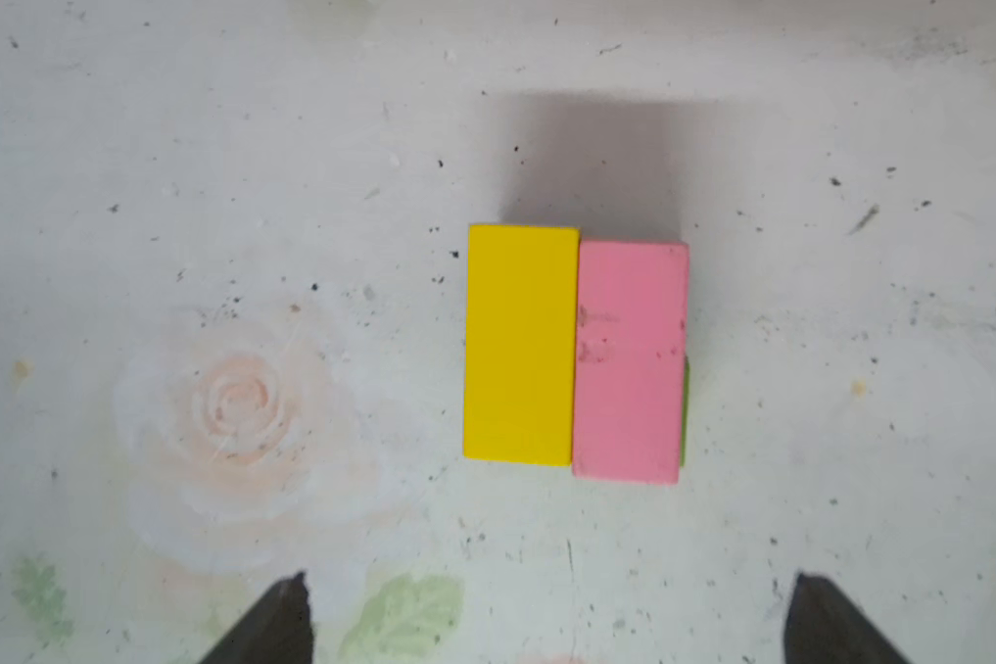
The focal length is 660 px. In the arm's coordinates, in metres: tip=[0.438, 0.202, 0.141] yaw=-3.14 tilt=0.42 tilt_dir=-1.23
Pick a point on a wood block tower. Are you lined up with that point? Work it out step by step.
Wood block tower: at (574, 351)
Spot straight below the gripper: (587, 421)
Offset right in the picture ≈ -0.003 m
Offset up in the picture ≈ 0.017 m
Picture right, in the arm's axes = (cos(yaw), sin(yaw)) = (cos(-3.14), sin(-3.14)) = (-1.000, -0.002)
Picture up, in the arm's axes = (-sin(yaw), cos(yaw)) = (0.002, -1.000)
Move = offset right × picture right + offset up × picture up = -0.003 × (-1.000, -0.002) + 0.017 × (0.002, -1.000) = (0.003, -0.017) m
Target = tip + move = (0.438, 0.202) + (0.003, -0.017) = (0.441, 0.185) m
Distance to move = √(0.003² + (-0.017)²) = 0.017 m
Lined up (within 0.02 m)? 0.017 < 0.02, so yes
